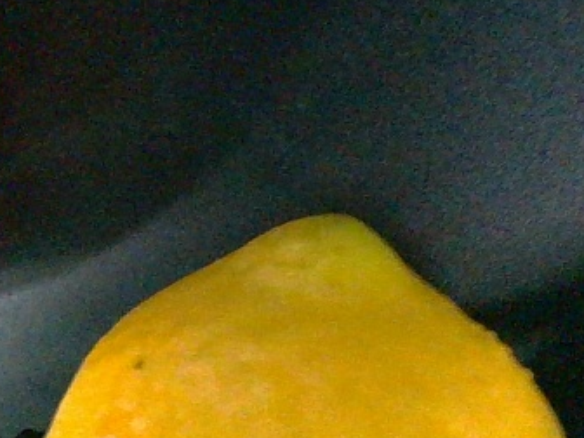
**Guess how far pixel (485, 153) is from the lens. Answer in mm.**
Close to 95 mm.

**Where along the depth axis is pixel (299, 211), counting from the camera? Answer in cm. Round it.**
Looks like 10 cm.

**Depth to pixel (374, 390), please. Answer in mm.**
Roughly 66 mm from the viewpoint.

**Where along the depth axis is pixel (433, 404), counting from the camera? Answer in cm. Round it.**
7 cm, roughly.

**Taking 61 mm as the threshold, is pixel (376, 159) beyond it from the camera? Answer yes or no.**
yes

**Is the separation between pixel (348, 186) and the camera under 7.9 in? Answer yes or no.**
yes

